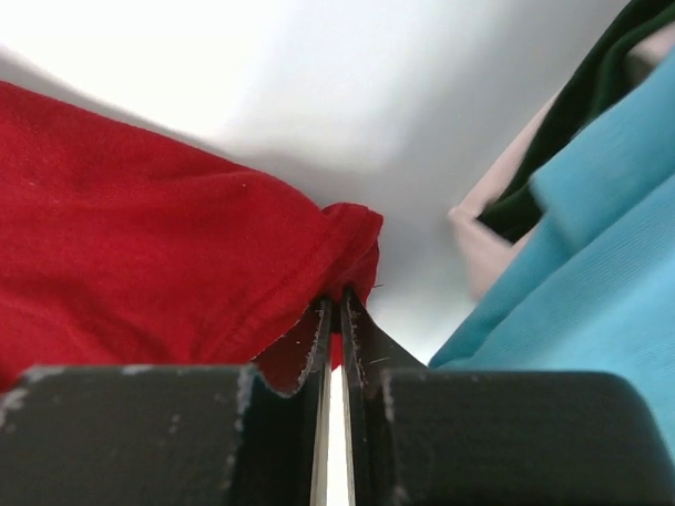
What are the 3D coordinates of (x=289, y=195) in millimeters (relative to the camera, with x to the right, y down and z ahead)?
(-14, -17, 128)

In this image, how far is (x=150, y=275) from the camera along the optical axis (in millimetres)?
133

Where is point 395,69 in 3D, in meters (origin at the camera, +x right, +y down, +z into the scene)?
(0.016, -0.050, 0.117)

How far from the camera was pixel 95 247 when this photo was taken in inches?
5.02

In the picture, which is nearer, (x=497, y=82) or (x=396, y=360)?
(x=396, y=360)

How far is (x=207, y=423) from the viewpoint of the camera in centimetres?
3.1

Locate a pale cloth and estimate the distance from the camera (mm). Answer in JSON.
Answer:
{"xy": [492, 193], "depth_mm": 119}

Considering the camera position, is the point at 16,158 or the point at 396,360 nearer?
the point at 396,360

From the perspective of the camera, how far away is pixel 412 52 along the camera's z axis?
115 millimetres

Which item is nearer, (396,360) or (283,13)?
(396,360)

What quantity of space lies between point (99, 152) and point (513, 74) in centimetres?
11.3

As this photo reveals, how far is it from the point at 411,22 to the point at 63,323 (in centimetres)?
13.7

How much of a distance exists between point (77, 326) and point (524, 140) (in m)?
0.145

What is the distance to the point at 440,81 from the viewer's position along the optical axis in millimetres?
117

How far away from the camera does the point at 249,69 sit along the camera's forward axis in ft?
0.397

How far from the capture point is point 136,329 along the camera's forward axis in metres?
0.141

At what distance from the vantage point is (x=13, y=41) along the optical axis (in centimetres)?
12.0

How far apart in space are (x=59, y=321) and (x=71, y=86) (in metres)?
0.072
